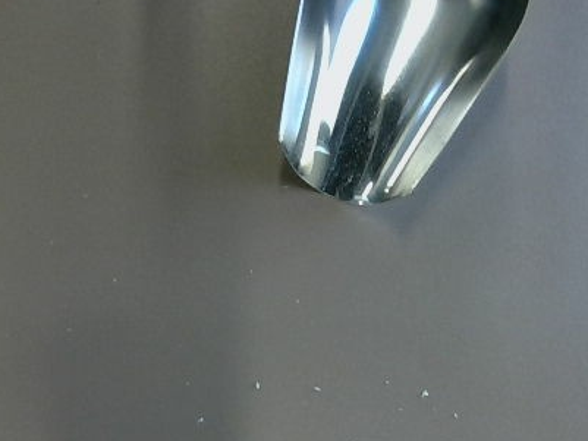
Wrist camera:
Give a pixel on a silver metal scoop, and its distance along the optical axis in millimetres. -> (403, 47), 315mm
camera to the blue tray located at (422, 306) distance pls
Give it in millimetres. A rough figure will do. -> No blue tray visible
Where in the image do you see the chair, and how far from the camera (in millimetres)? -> No chair in this image
